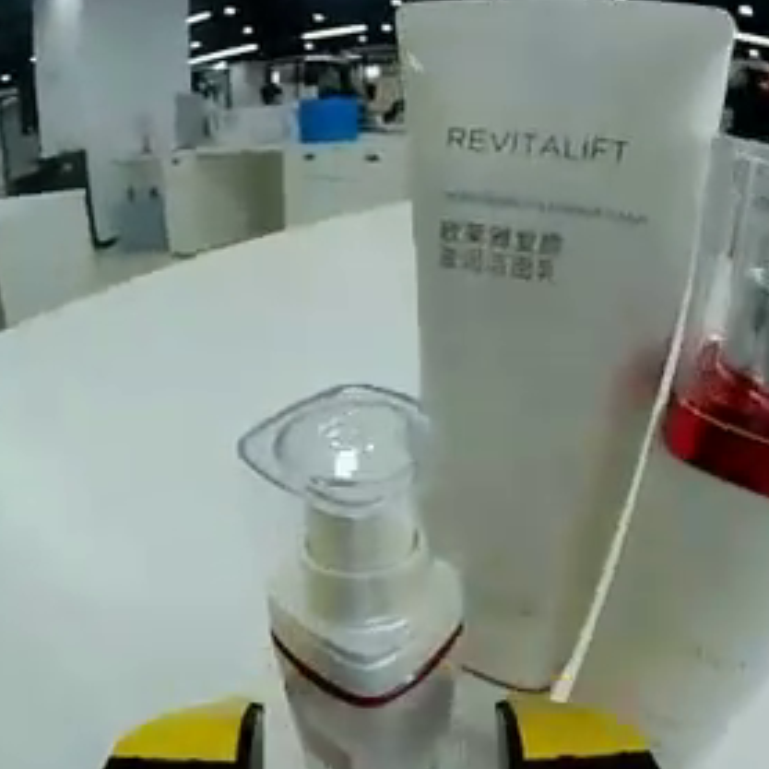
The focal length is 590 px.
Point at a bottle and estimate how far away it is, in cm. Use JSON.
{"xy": [363, 604], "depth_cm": 8.0}
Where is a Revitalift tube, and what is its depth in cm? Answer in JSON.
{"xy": [560, 112], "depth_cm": 7.7}
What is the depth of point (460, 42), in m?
0.081
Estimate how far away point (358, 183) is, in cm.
254.8
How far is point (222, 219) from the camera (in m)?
3.512
